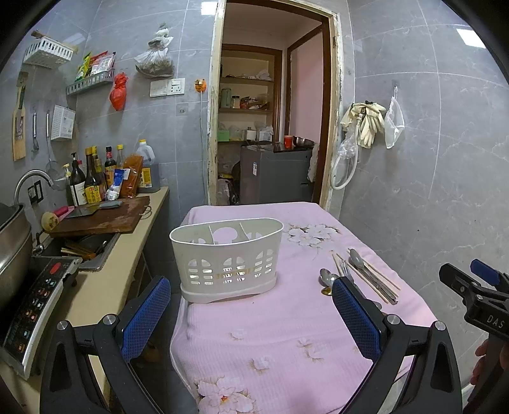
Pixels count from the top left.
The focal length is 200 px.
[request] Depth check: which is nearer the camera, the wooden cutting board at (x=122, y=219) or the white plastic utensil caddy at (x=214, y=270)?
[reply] the white plastic utensil caddy
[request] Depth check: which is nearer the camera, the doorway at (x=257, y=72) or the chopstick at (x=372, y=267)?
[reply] the chopstick
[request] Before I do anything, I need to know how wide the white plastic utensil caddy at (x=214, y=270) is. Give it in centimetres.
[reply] 17.1 centimetres
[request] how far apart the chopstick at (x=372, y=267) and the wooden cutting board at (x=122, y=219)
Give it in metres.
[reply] 0.714 metres
